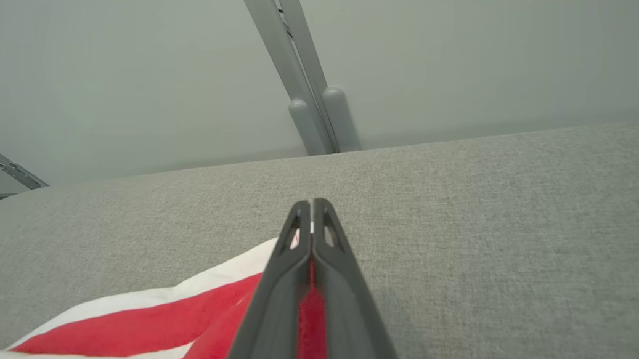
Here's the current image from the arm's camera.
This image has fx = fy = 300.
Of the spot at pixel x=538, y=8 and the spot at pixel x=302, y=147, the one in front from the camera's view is the spot at pixel x=538, y=8.
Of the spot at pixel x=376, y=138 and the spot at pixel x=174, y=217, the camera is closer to the spot at pixel x=174, y=217.
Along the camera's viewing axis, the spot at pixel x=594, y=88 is 45.8 centimetres out.
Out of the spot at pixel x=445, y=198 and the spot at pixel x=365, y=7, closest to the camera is the spot at pixel x=445, y=198.
